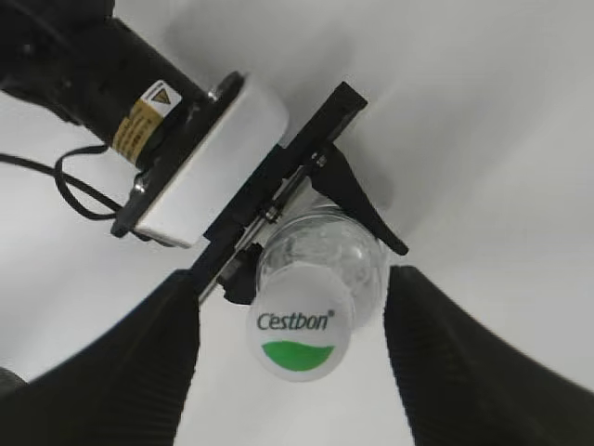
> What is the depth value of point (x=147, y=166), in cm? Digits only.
26.0
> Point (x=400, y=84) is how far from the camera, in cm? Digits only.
32.5
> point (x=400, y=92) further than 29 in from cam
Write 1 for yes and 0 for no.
0
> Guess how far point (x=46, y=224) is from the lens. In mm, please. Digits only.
359
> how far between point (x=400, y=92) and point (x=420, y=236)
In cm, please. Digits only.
10.4
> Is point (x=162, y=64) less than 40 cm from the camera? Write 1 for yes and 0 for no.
1
